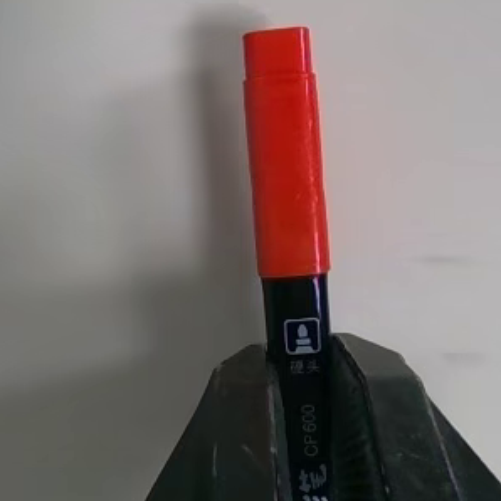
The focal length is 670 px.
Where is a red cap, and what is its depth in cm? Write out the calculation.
Pixel: (288, 148)
Edges: (275, 28), (295, 276)
Size in pixels = √((295 − 275)² + (276 − 28)²) = 249 px
Real size ≈ 3.4 cm
Distance from the camera = focal length × real size / size in pixels = 670 × 3.4 / 249 = 9.1 cm
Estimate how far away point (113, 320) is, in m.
0.112
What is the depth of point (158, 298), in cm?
11.2
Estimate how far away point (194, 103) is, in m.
0.106
